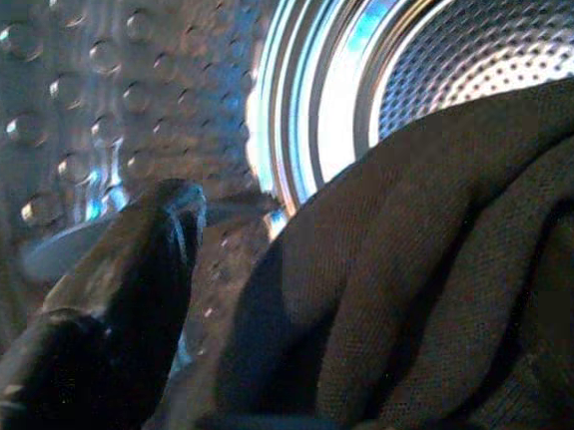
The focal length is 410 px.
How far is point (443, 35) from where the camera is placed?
0.449 metres

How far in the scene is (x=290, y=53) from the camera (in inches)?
18.83

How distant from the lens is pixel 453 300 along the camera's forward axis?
77 millimetres

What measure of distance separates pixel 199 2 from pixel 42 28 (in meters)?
0.152

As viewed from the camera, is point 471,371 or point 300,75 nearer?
point 471,371

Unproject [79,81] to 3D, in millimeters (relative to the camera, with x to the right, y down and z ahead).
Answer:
(-147, -95, 281)

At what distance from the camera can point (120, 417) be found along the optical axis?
0.208ft

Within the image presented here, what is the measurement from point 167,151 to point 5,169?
159mm

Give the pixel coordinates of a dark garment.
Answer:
[443,271]

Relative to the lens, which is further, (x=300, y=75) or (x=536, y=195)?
(x=300, y=75)

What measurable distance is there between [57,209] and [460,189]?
276 millimetres

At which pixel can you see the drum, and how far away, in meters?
[461,62], 0.457 meters

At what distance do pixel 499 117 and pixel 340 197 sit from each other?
0.034 m

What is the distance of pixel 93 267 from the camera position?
2.43 inches

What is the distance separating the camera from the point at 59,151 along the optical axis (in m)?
0.276

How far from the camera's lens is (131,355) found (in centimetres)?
6.4

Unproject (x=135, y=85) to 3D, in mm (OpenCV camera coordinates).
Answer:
(-126, -108, 331)

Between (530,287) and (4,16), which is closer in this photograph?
(530,287)

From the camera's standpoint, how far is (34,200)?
0.846ft
